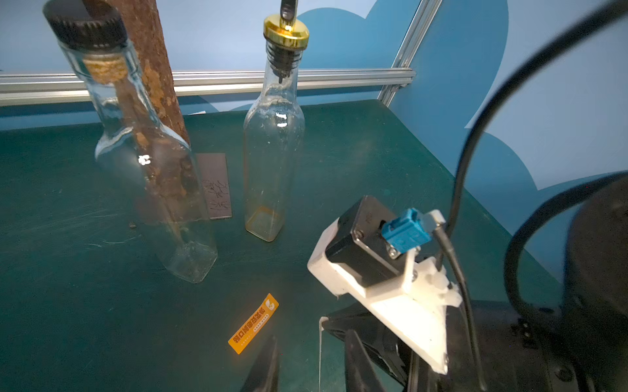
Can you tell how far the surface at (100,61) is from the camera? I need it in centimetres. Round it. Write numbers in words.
Eleven centimetres
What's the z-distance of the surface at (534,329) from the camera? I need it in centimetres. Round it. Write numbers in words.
Twelve centimetres
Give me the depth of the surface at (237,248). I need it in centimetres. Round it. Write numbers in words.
Thirty-four centimetres
